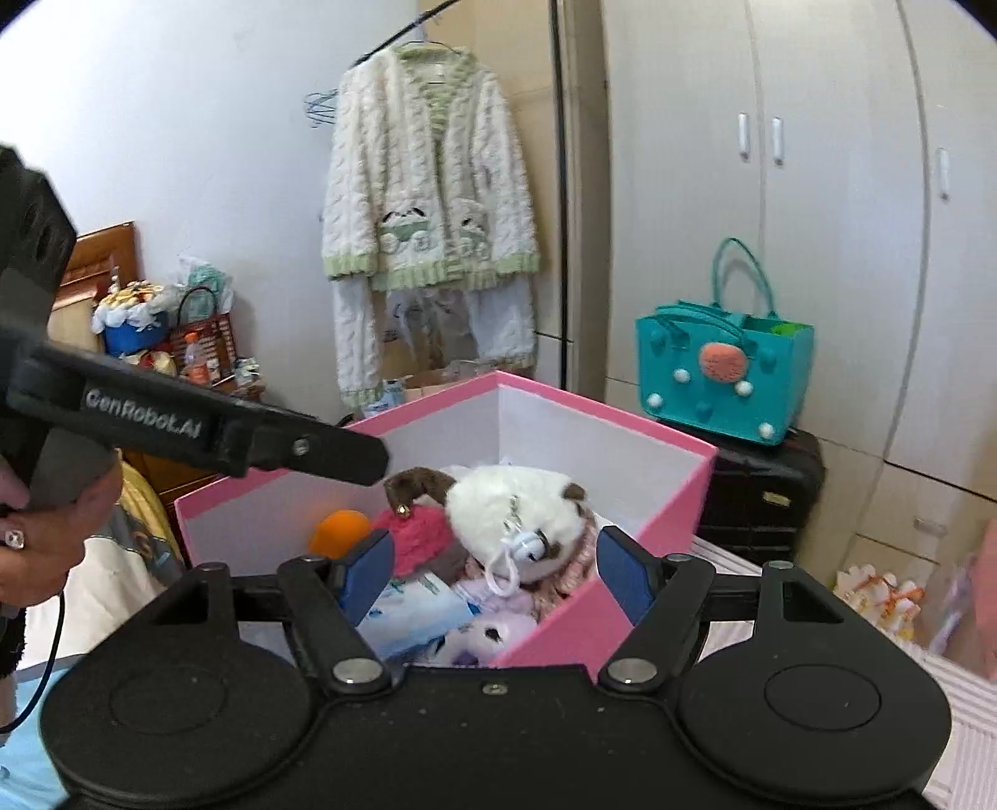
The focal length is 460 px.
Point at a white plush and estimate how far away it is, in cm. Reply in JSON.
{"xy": [479, 499], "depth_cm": 27.7}
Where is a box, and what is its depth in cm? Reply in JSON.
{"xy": [642, 473], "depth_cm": 33.1}
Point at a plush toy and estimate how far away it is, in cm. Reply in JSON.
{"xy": [479, 642], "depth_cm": 22.6}
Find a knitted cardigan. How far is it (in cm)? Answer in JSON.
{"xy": [427, 200], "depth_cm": 99.0}
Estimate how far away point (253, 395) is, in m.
1.15
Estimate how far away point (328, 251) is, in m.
0.95
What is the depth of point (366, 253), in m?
0.95
